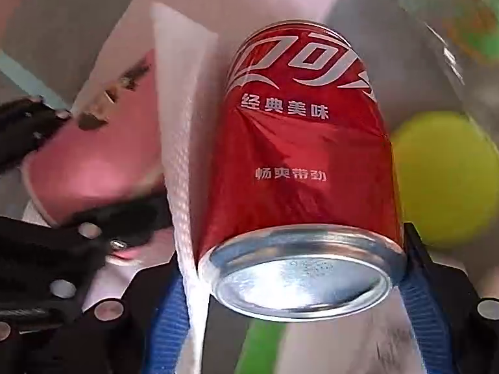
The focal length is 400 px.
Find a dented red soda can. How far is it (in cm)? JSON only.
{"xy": [301, 236], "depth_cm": 8.8}
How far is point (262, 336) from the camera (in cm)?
14.4
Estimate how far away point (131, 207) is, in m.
0.147
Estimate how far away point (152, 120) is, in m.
0.149
